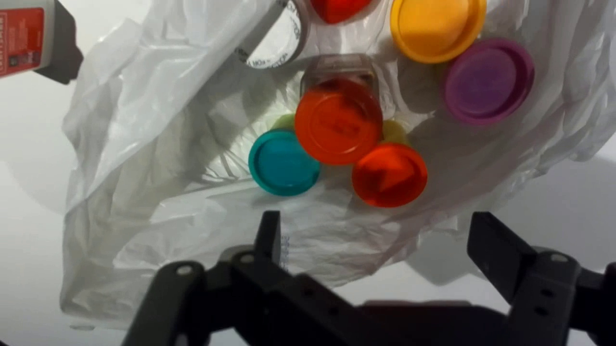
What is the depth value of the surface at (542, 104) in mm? 211mm.
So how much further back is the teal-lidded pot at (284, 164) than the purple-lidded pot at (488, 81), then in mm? 36mm.
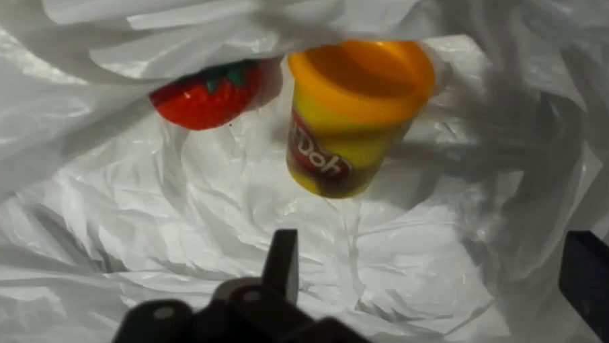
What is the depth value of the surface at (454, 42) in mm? 181mm.
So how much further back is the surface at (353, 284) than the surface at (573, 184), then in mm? 83mm.
